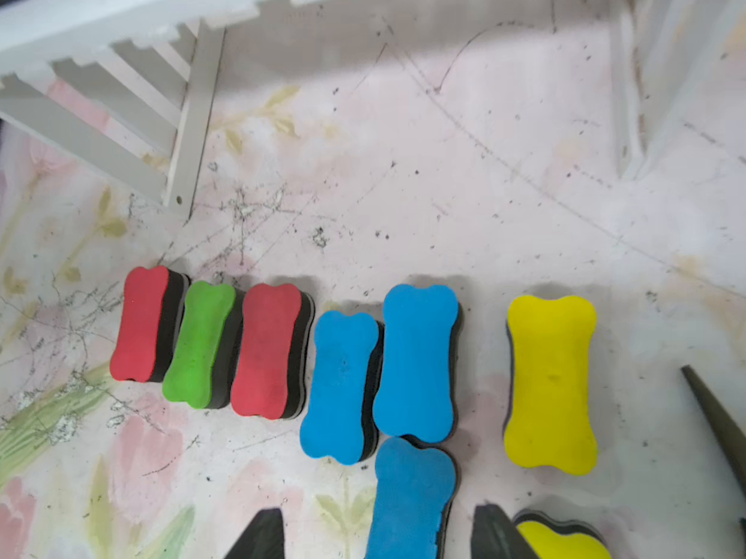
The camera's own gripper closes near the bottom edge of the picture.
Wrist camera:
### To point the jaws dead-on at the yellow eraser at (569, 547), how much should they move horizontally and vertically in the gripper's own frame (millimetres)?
The alignment correction needed for the yellow eraser at (569, 547) in gripper coordinates is 77 mm right and 67 mm down.

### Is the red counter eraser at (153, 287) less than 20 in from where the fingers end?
yes

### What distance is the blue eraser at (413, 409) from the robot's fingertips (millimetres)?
My estimate: 99 mm.

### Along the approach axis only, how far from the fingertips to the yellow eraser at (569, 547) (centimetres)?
Looks like 4.0 cm.

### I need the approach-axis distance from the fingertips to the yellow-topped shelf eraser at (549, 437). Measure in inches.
That'd be 2.6 in.

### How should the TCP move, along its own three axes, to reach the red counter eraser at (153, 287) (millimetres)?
The gripper should go 147 mm left, 24 mm down and 176 mm forward.

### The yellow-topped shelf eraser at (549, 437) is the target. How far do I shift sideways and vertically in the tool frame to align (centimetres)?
Go 7.3 cm right and 3.7 cm down.

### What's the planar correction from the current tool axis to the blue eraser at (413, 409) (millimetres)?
Aligning the claw with the blue eraser at (413, 409) in the end effector's frame takes 18 mm right and 43 mm down.

